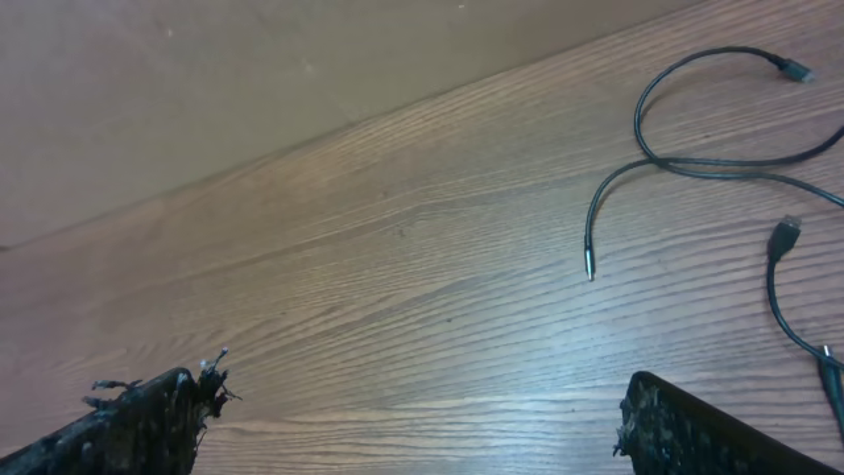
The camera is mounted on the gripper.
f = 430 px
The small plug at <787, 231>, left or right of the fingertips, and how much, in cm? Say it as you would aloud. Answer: Right: thirty-one centimetres
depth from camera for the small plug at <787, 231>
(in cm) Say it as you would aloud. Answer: Thirty-six centimetres
